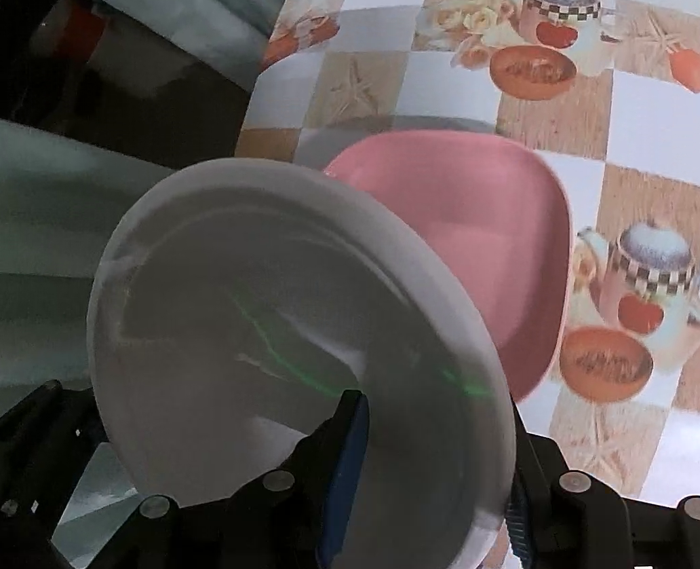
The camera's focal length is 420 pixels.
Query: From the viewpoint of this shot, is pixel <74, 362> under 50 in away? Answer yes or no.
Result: Yes.
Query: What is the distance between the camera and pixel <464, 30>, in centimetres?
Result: 22.3 cm.
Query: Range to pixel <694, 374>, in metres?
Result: 0.158 m.
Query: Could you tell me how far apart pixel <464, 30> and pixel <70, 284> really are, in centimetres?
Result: 54.0 cm.
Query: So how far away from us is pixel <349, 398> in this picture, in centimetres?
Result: 11.2 cm.
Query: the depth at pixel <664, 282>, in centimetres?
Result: 16.9 cm.
